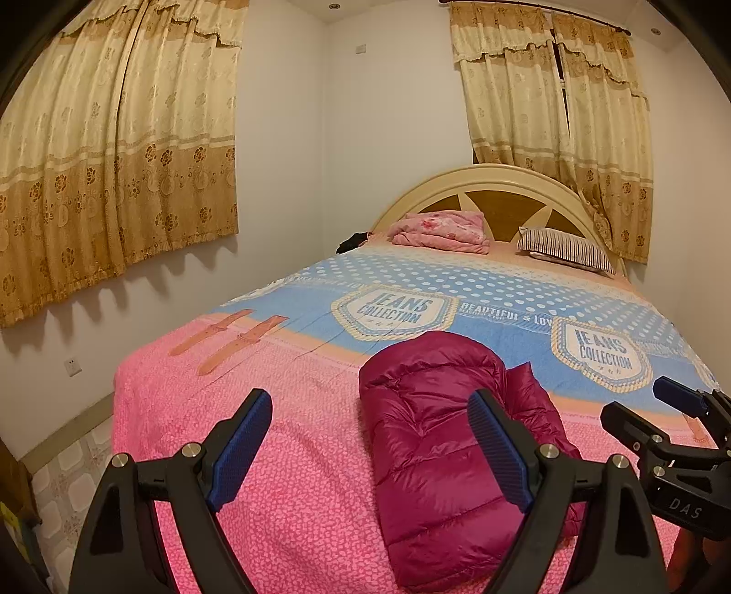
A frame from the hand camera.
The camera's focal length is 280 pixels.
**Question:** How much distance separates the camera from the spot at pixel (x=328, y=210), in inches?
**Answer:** About 90.4 inches

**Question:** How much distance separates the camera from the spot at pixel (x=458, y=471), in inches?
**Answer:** About 8.4 inches

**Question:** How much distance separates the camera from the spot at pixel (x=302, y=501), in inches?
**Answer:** About 9.8 inches

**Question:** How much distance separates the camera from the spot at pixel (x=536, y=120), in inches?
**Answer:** About 51.2 inches

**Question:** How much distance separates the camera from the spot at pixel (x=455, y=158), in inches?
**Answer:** About 67.1 inches

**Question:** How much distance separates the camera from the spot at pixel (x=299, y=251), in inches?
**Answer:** About 84.9 inches

